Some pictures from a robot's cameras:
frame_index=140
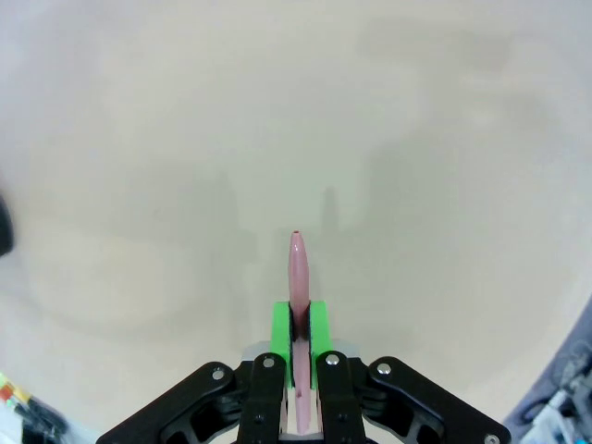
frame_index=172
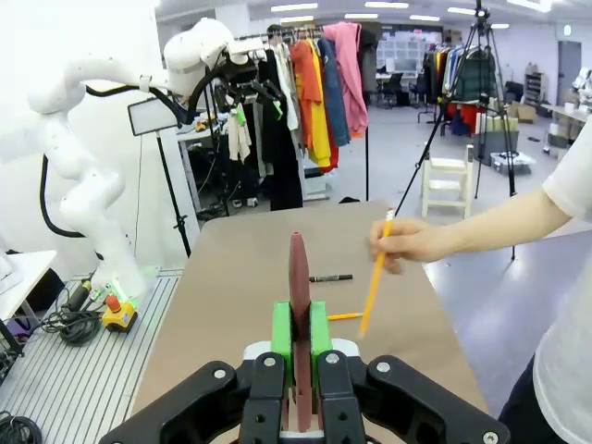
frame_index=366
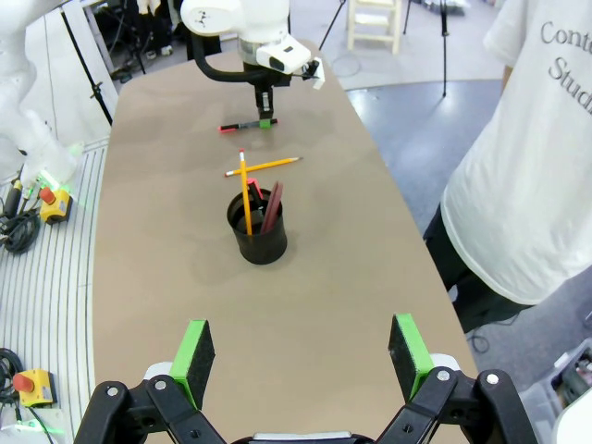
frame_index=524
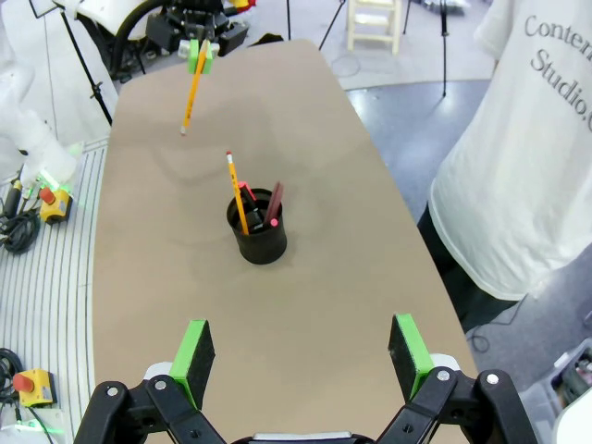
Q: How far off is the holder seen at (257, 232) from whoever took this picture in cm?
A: Around 50.3 cm
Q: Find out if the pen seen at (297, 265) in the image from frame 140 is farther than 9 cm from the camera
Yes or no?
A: Yes
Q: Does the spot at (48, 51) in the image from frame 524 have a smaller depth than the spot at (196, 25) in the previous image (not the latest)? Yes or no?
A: No
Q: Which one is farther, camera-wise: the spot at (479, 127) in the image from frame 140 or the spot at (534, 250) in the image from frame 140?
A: The spot at (534, 250) in the image from frame 140
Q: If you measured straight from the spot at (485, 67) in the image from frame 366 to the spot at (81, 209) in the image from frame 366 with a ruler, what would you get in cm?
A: Around 312.2 cm
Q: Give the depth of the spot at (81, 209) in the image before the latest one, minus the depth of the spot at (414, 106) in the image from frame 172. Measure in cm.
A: -547.6 cm
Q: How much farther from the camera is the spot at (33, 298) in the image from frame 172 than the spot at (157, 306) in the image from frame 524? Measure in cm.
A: 69.5 cm
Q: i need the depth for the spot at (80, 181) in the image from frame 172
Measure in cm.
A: Around 83.3 cm
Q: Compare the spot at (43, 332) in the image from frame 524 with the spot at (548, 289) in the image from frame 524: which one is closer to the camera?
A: The spot at (43, 332) in the image from frame 524
